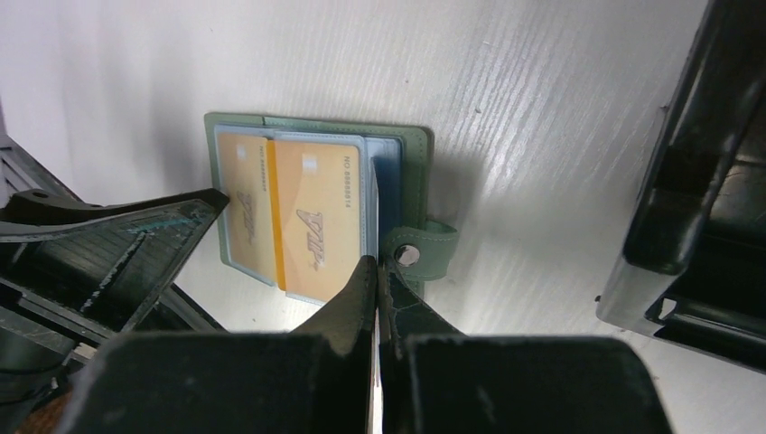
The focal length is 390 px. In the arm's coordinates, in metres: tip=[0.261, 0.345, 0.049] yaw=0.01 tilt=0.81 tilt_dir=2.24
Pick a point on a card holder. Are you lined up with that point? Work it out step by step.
Card holder: pixel (410, 145)
Where the gripper would land if lowered straight down: (413, 240)
Gap right in the picture ≈ -0.009 m
Gap up in the picture ≈ 0.040 m
Picture right, in the arm's axes = (cos(yaw), sin(yaw)) = (cos(0.01), sin(0.01)) = (1.000, 0.010)
Picture up, in the arm's axes = (-sin(yaw), cos(yaw)) = (-0.010, 1.000)
Move = gap right × picture right + gap up × picture up = -0.009 × (1.000, 0.010) + 0.040 × (-0.010, 1.000) = (-0.009, 0.040) m
Target = tip + move = (0.261, 0.345) + (-0.009, 0.040) = (0.252, 0.385) m
Length of the move = √((-0.009)² + 0.040²) = 0.041 m
Lined up (within 0.02 m)? 0.041 ≥ 0.02, so no
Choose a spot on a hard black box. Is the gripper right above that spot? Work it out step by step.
Hard black box: pixel (686, 181)
Where the gripper would land if lowered straight down: (413, 240)
Gap right in the picture ≈ 0.085 m
Gap up in the picture ≈ 0.045 m
Picture right, in the arm's axes = (cos(yaw), sin(yaw)) = (cos(0.01), sin(0.01)) = (1.000, 0.010)
Picture up, in the arm's axes = (-sin(yaw), cos(yaw)) = (-0.010, 1.000)
Move = gap right × picture right + gap up × picture up = 0.085 × (1.000, 0.010) + 0.045 × (-0.010, 1.000) = (0.085, 0.046) m
Target = tip + move = (0.261, 0.345) + (0.085, 0.046) = (0.346, 0.391) m
Length of the move = √(0.085² + 0.046²) = 0.097 m
Lined up (within 0.02 m)? 0.097 ≥ 0.02, so no
